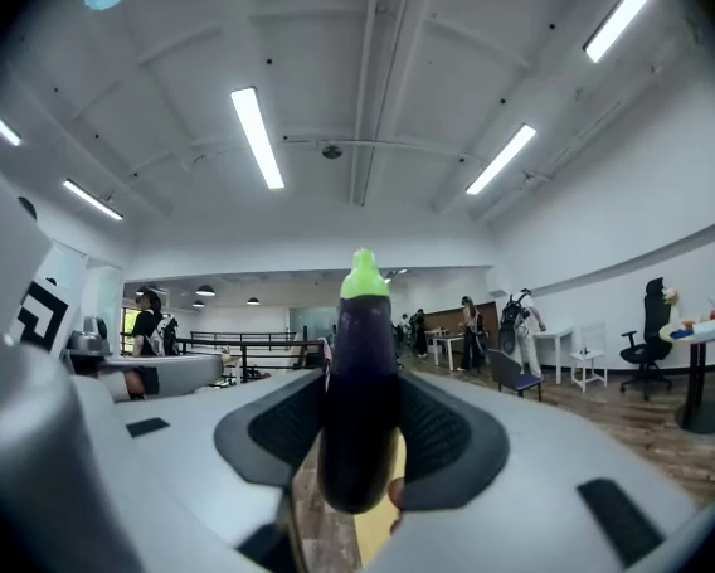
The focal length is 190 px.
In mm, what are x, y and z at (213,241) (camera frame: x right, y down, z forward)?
(-2916, -886, 3277)

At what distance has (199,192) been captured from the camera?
120.83 inches

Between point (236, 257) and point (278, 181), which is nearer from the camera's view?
point (278, 181)

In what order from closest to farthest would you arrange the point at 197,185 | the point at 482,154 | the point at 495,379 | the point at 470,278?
1. the point at 495,379
2. the point at 482,154
3. the point at 197,185
4. the point at 470,278

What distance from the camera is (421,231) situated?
3686mm

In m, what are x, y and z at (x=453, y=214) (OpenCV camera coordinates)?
(2.176, -1.617, 3.843)

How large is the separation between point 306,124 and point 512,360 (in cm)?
377.3

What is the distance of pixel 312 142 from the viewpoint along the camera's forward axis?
1741 mm

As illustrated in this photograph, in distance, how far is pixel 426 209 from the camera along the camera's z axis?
3797mm

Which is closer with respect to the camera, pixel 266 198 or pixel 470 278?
pixel 266 198

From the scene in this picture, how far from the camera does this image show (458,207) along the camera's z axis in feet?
12.127

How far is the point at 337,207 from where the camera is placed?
3.615 meters

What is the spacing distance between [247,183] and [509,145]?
4.172 m

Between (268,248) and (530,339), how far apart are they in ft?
16.208

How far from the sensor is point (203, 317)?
20.049 feet

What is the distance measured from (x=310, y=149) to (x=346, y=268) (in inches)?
81.59

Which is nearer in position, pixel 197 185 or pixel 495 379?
pixel 495 379

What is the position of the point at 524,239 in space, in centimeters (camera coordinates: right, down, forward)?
(326.6, -88.7, 292.6)

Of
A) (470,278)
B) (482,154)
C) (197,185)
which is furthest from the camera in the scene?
(470,278)

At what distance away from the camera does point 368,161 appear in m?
2.637

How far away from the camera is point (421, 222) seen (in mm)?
3723

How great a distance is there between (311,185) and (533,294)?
4818 millimetres

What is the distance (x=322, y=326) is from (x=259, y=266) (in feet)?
14.450
